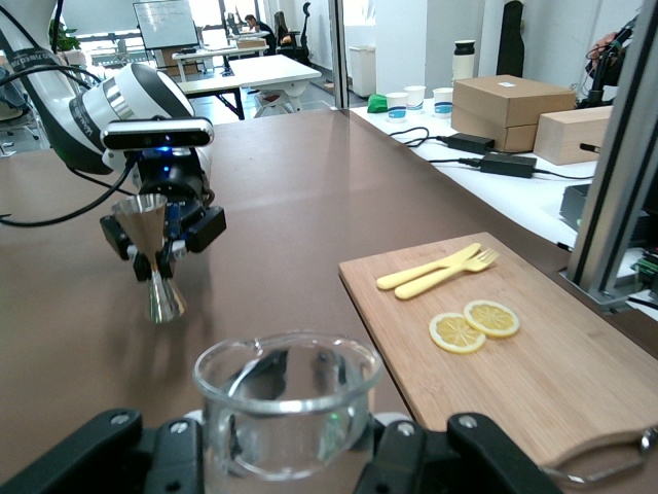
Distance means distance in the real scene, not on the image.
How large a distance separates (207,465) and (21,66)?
0.556 m

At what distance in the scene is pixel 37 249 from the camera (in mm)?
706

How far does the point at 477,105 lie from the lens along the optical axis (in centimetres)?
102.5

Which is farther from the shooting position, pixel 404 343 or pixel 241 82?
pixel 241 82

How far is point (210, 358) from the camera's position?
5.16 inches

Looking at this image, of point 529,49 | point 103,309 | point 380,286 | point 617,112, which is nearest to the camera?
point 617,112

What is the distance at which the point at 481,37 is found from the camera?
2576mm

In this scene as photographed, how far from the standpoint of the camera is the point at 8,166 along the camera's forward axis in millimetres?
1181

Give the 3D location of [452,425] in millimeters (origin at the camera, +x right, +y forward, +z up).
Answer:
(34, 110, -49)

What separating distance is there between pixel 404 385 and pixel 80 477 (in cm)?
31.7

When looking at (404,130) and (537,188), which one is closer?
(537,188)

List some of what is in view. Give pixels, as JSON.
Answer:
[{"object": "glass", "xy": [286, 412]}]

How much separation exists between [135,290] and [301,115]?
105.6 cm

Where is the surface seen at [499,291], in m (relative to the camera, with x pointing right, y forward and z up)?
(0.203, 0.481, -0.052)

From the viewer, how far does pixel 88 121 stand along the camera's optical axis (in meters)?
0.446

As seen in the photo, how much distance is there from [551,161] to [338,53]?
2.777 feet

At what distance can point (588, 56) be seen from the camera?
119.3 centimetres

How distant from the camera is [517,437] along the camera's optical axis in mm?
322
